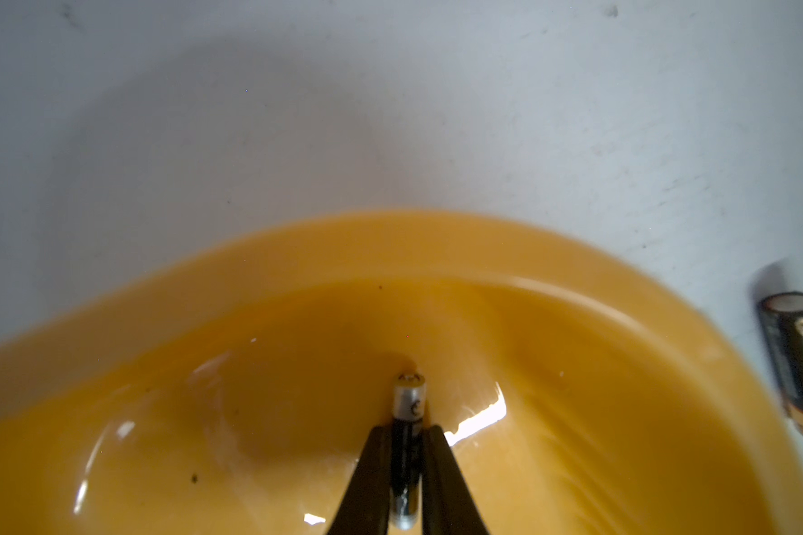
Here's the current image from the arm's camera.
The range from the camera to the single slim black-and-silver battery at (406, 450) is 0.09 m.
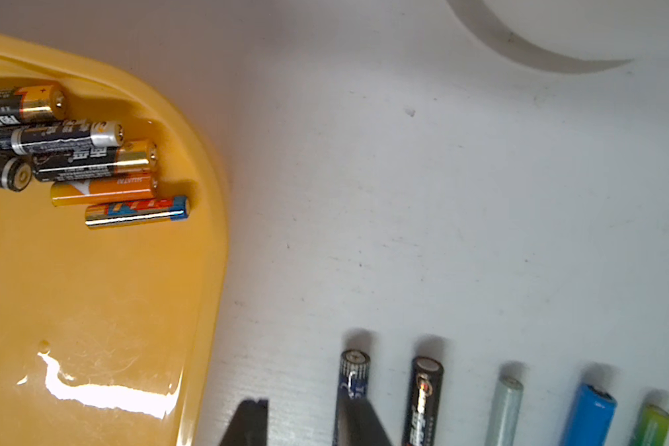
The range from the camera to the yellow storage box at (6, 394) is 0.21 m.
